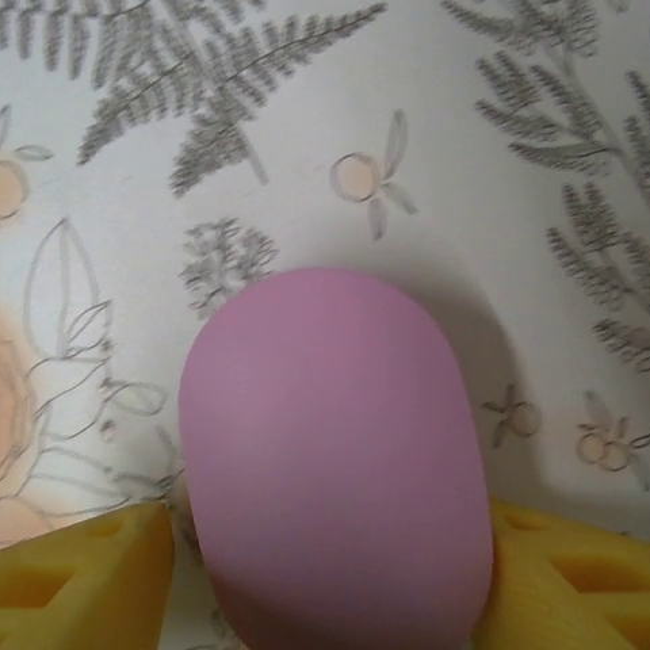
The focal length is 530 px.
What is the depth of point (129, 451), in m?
0.098
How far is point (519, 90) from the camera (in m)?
0.092
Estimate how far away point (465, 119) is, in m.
0.093
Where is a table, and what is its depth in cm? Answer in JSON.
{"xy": [316, 81], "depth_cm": 9.4}
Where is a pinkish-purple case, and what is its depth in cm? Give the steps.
Position in the image: (335, 461)
Opposite edges: (187, 484), (478, 446)
Apparent size = √((478 - 187)² + (484 - 446)²) = 293 px
True size ≈ 4.4 cm
Depth = focal length × true size / apparent size = 530 × 4.4 / 293 = 8.0 cm
